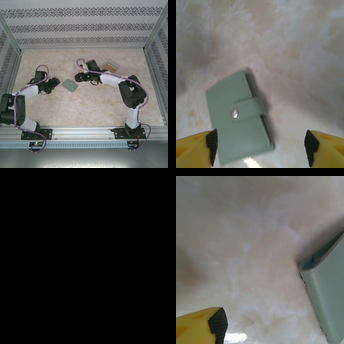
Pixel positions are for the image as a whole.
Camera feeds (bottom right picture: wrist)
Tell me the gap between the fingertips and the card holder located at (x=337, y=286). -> About 8.8 cm.
